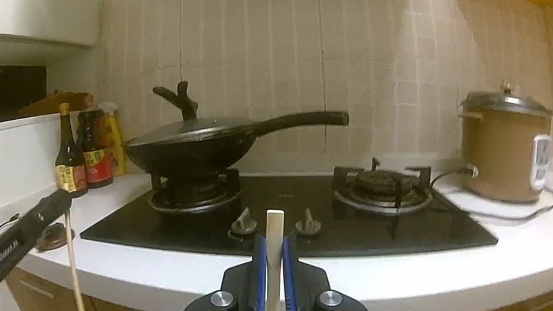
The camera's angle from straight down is 79 deg.
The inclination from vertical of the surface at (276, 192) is 90 deg.
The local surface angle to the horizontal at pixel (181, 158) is 49 deg.
